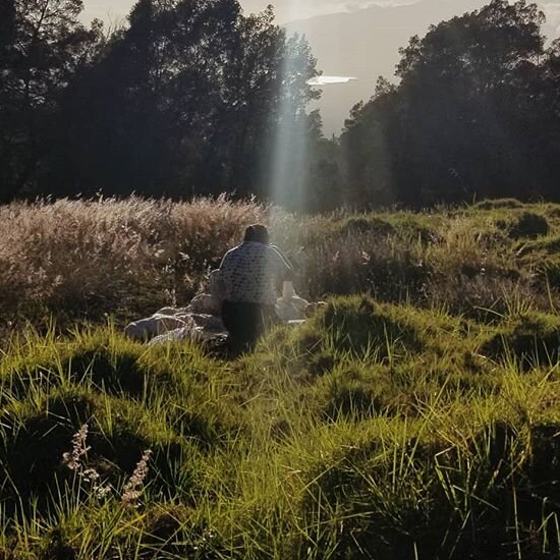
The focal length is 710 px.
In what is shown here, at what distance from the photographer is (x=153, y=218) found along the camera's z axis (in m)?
10.8

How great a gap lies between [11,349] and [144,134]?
2418cm

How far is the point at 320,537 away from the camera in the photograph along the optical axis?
2.49m

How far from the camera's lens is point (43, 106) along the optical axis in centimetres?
2733

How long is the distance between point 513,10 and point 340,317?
88.1 feet

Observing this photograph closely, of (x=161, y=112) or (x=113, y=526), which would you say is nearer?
(x=113, y=526)

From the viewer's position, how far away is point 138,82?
28372 mm

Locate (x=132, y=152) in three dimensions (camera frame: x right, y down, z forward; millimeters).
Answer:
(-5781, -5021, 27800)

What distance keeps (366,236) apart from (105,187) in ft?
61.8

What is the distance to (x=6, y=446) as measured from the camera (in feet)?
11.0

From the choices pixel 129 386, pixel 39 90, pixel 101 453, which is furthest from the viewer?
pixel 39 90

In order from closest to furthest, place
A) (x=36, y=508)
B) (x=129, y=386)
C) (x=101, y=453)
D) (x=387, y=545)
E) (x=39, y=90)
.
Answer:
(x=387, y=545), (x=36, y=508), (x=101, y=453), (x=129, y=386), (x=39, y=90)

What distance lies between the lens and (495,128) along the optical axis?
27.8 metres

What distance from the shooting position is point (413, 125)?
94.6 feet

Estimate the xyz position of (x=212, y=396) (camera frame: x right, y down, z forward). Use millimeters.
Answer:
(-403, 694, 4242)

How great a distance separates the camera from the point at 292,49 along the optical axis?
3175cm

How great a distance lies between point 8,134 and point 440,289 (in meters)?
23.1

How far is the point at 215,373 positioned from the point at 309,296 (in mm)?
3624

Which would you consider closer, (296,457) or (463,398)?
(296,457)

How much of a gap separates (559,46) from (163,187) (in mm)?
17117

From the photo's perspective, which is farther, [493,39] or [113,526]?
[493,39]

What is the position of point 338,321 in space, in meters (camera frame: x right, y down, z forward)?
(0.49, 0.35, 5.96)

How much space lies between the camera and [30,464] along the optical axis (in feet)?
10.8
